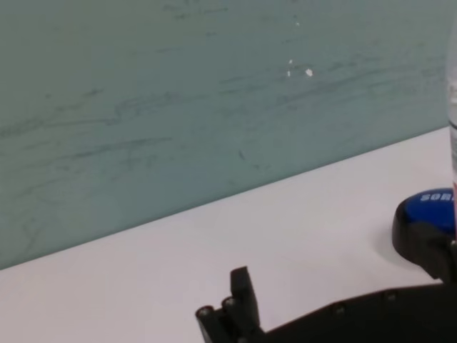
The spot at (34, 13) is 24.7 cm above the tabletop.
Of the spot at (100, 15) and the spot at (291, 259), the spot at (291, 259) is lower.
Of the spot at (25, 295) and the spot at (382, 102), the spot at (25, 295) is lower.
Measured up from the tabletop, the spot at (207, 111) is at 11.0 cm.
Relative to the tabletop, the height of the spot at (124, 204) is 3.1 cm.
